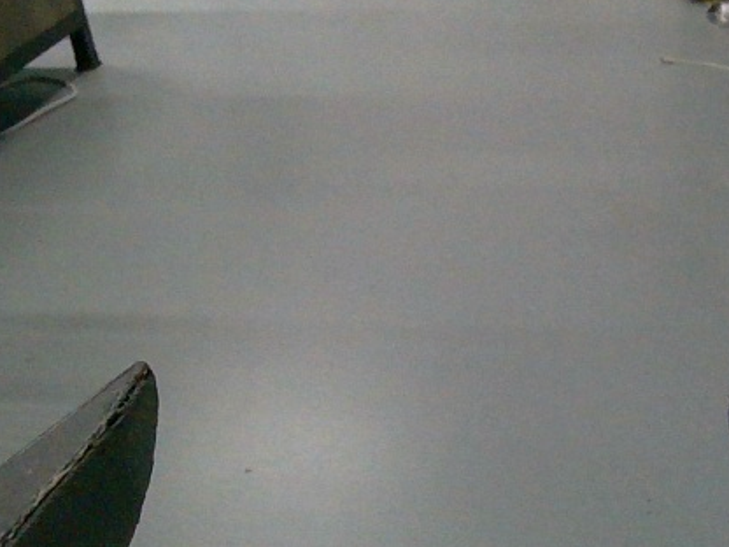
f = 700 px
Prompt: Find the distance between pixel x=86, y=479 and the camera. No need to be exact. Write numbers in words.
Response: Eighty millimetres

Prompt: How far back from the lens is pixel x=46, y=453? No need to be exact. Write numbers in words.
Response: Eighty millimetres

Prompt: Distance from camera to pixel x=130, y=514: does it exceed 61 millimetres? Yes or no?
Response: Yes

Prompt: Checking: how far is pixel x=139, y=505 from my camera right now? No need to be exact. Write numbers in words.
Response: Ninety-five millimetres

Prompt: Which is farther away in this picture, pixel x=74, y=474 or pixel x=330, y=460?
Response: Pixel x=330, y=460

